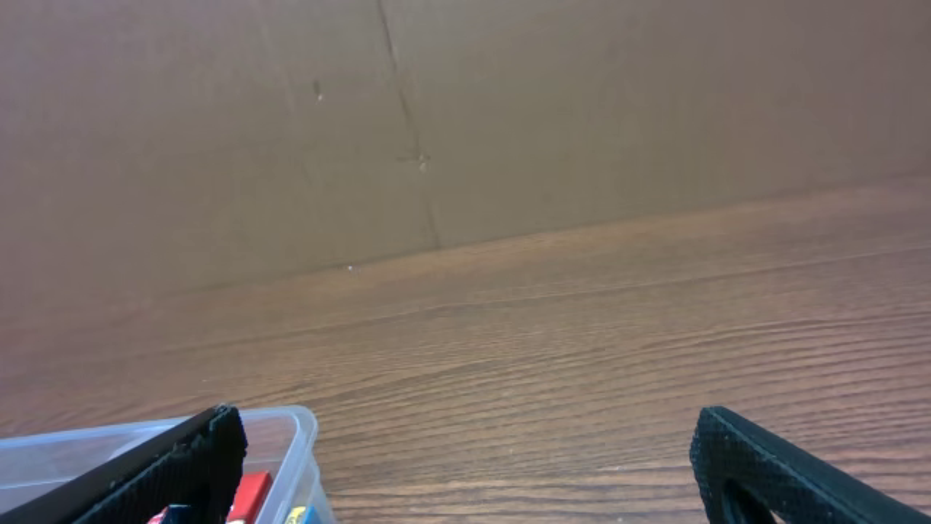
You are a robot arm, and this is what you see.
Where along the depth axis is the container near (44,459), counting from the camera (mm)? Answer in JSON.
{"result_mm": 274}
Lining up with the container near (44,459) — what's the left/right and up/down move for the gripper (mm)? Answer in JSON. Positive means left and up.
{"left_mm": 245, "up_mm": -149}
